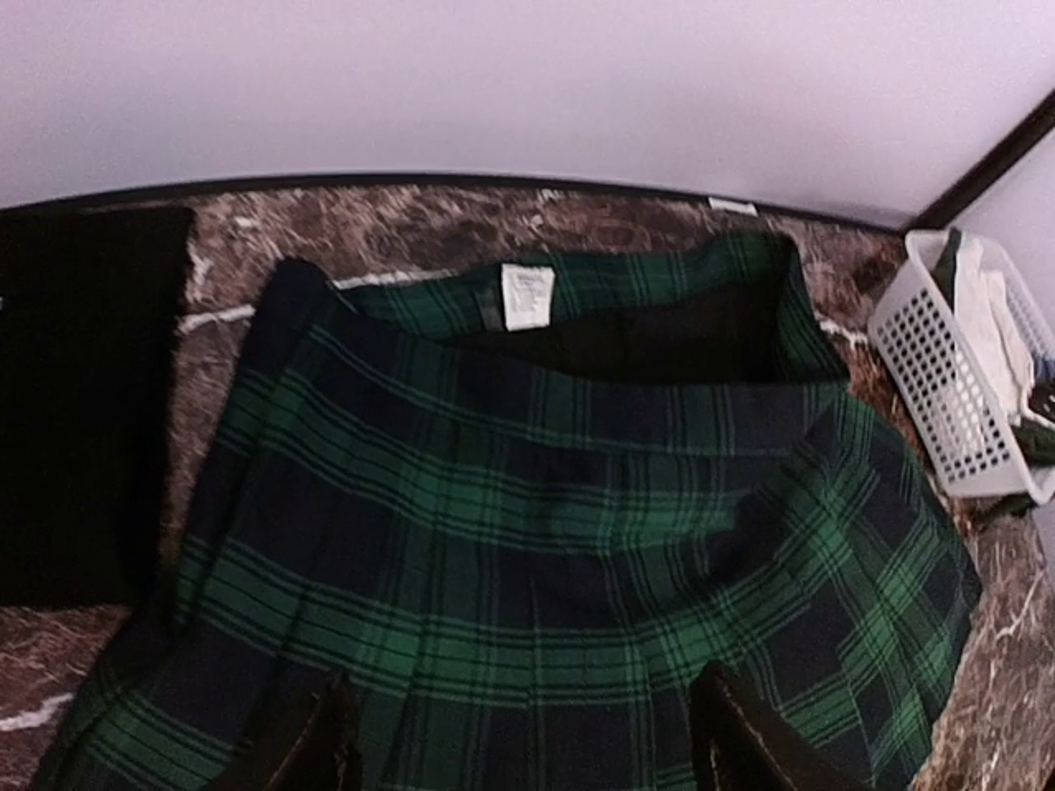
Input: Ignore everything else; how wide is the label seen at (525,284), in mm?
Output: 30 millimetres
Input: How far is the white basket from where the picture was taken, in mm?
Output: 413 millimetres
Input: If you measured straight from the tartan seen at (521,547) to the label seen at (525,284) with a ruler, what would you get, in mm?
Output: 156 millimetres
